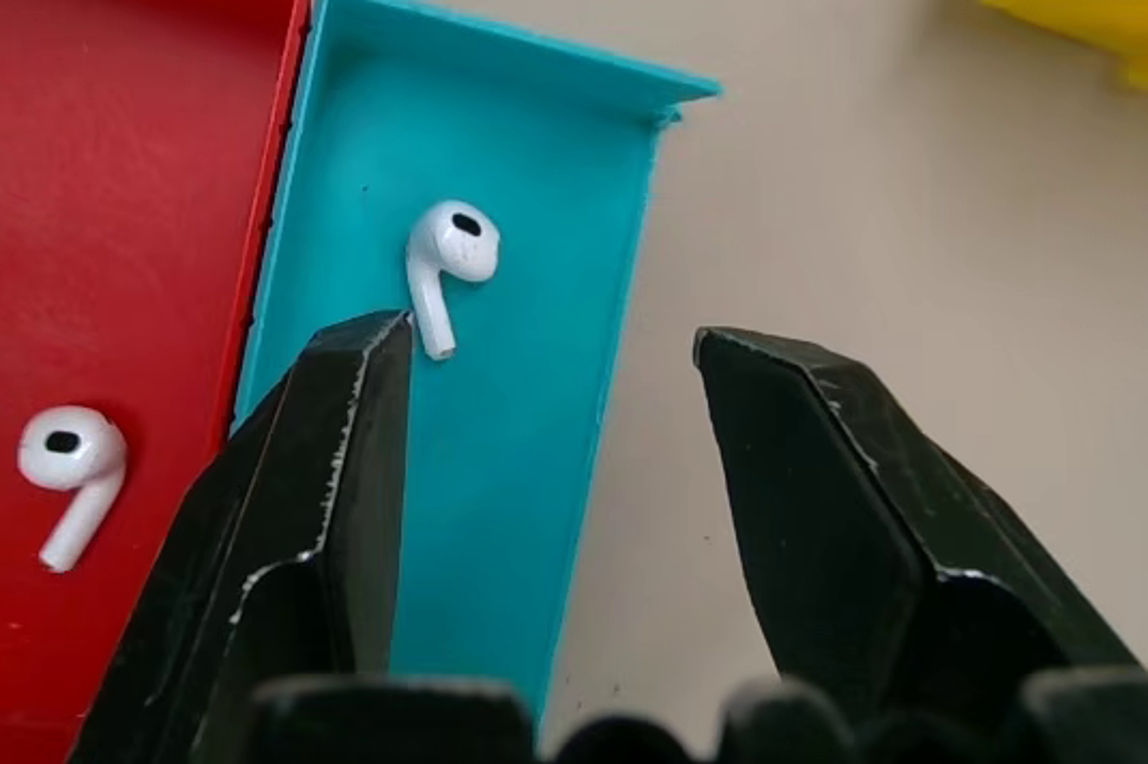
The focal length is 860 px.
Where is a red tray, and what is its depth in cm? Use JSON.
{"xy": [78, 104], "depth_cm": 15.5}
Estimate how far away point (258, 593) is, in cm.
5.8
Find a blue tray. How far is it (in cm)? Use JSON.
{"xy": [428, 104], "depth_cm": 16.6}
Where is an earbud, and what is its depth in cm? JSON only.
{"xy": [69, 445], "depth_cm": 15.1}
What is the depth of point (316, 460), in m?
0.067
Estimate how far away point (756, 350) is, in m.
0.088
